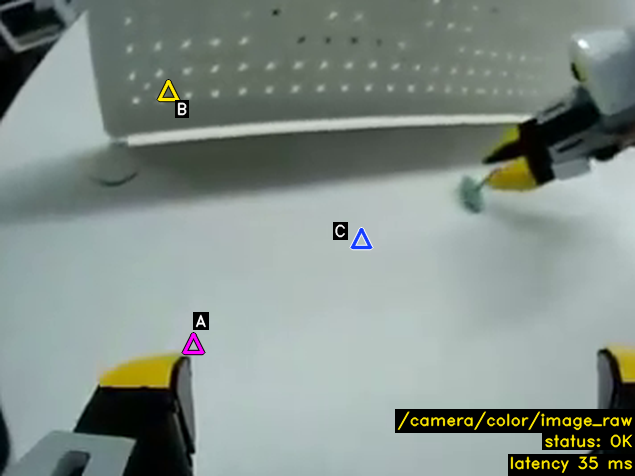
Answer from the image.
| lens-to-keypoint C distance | 30.2 centimeters. |
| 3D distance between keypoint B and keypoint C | 21.7 centimeters. |
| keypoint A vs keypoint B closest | Keypoint A. |
